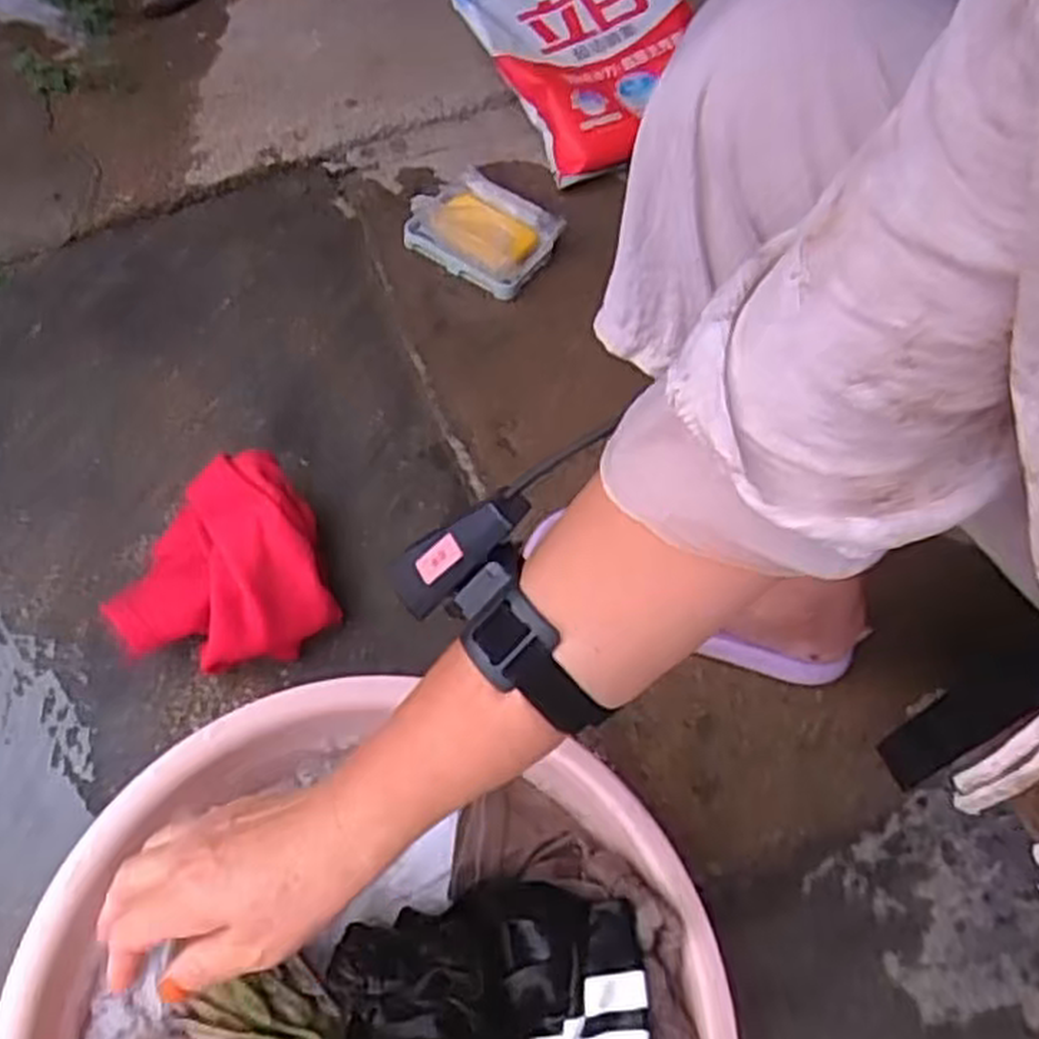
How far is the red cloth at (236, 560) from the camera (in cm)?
67.9
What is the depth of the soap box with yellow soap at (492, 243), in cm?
92.4
